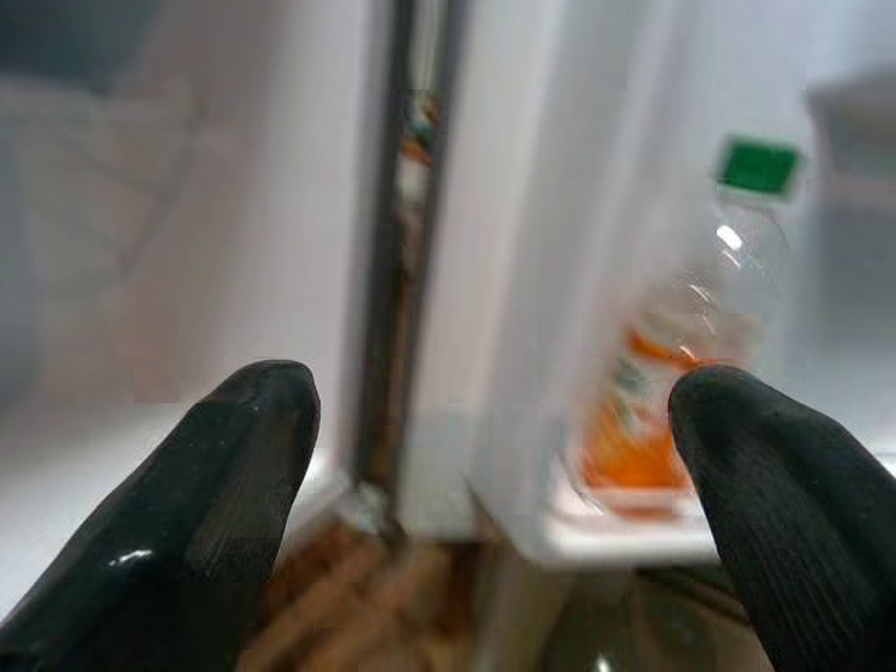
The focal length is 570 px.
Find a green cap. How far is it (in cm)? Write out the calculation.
Location: (760, 167)
Edge pixels: (722, 158), (793, 173)
Size in pixels = sqrt((793 - 722)**2 + (173 - 158)**2) = 73 px
Real size ~ 3.0 cm
Distance = focal length * real size / size in pixels = 570 * 3.0 / 73 = 23.4 cm
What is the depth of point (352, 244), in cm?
28.1
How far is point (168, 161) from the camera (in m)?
0.33
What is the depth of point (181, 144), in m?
0.32
